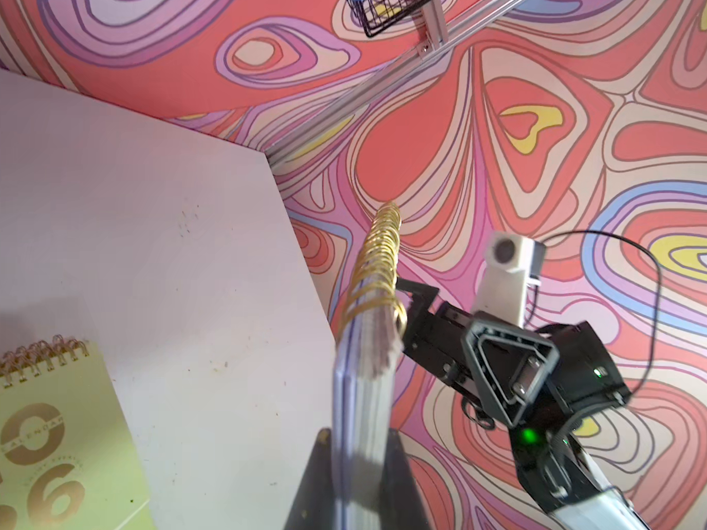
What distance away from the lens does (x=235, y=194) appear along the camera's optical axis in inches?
25.47

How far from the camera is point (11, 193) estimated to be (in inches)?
12.95

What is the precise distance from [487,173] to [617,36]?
290mm

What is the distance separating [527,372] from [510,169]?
51.0 cm

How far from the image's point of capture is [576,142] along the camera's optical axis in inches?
24.67

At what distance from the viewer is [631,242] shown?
60.6cm

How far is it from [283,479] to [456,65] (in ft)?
2.504

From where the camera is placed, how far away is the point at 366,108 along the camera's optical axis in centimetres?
76.7

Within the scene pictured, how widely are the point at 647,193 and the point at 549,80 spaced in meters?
0.251

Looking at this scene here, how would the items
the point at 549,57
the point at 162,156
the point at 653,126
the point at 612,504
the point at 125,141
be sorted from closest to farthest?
1. the point at 612,504
2. the point at 125,141
3. the point at 162,156
4. the point at 653,126
5. the point at 549,57

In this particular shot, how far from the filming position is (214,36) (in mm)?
477

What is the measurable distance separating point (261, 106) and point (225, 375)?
477mm

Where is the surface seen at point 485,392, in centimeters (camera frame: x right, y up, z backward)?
(9.4, -8.5, -25.2)

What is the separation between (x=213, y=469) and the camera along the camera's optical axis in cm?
42.0

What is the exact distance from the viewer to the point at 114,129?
18.17 inches

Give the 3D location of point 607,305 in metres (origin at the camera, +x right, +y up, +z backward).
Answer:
(0.455, -0.067, -0.630)

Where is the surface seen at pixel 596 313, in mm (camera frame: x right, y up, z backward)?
(440, -82, -639)

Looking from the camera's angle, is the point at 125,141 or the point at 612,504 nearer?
the point at 612,504

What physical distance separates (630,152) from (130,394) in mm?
813

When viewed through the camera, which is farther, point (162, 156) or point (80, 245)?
point (162, 156)

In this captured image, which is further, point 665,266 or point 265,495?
point 665,266

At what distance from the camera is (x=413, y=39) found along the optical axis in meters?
0.676

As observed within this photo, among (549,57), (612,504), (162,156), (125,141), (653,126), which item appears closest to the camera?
(612,504)
